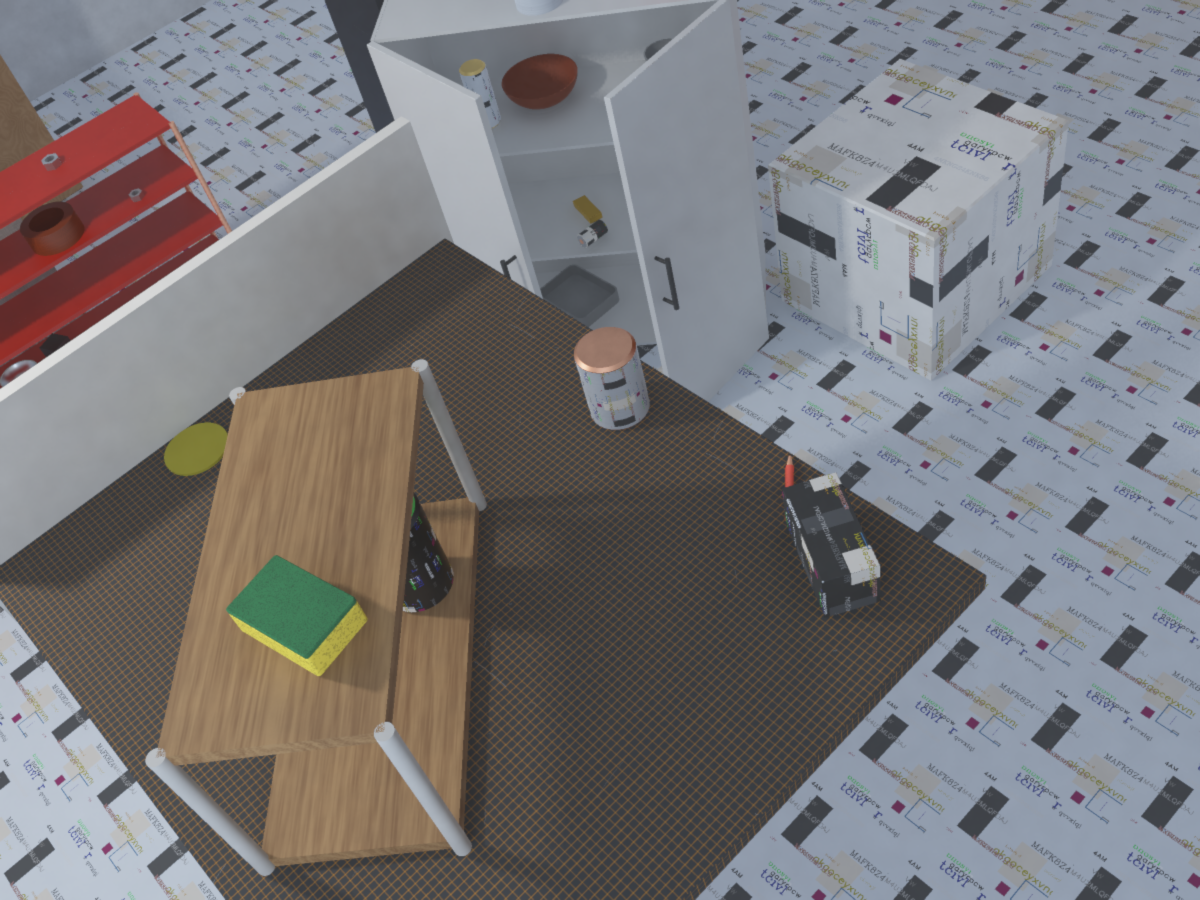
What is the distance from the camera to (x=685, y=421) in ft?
4.92

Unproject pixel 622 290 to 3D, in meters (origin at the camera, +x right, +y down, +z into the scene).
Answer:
(0.053, -0.379, 2.958)

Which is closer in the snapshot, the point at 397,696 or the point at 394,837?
the point at 394,837

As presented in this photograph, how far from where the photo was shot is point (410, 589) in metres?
1.33

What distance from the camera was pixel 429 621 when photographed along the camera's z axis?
4.467 feet

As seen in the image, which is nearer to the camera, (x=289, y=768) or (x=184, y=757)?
(x=184, y=757)

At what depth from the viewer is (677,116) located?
85.67 inches

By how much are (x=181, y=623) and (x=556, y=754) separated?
49.5cm

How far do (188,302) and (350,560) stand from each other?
58.3cm

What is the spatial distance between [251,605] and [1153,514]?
1.81m

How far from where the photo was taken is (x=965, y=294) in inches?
99.27

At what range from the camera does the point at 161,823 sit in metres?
2.28

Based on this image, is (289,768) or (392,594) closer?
(392,594)

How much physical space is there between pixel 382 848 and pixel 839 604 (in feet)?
1.69

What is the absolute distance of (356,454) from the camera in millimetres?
1230

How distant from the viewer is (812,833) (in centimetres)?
204.7

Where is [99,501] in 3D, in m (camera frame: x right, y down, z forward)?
(-0.642, 0.066, 1.599)
